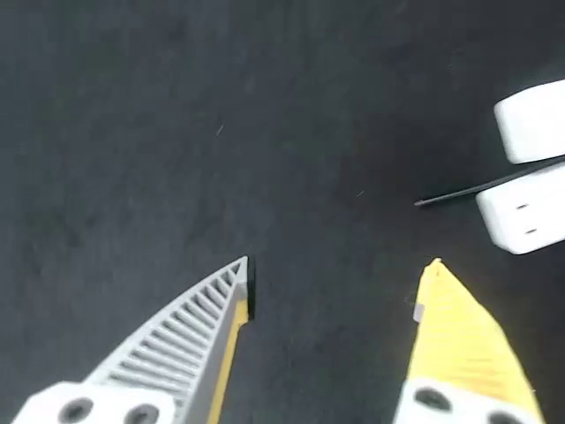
Given point column 482, row 218 and point column 516, row 407, return the one closer to the camera.
Answer:
point column 516, row 407
Check whether the distance from the camera to point column 184, row 162 is below 0.5 metres.
Answer:
yes
What's the distance to point column 326, row 210 from the camera position? (in m)
Answer:
roughly 0.20 metres
How far is point column 247, row 375 to point column 482, row 218? (in m)
Answer:
roughly 0.14 metres
how far is it point column 375, row 177 to point column 357, row 142
(in m)
Answer:
roughly 0.02 metres
Please tell me the depth of point column 375, row 177 as seen from the camera. (in m)
Answer:
roughly 0.20 metres
how far apart point column 516, row 407 and point column 184, row 162
(in m)
Answer:
roughly 0.17 metres
What distance separates point column 357, row 142 from the camera? (in m)
Answer:
roughly 0.20 metres
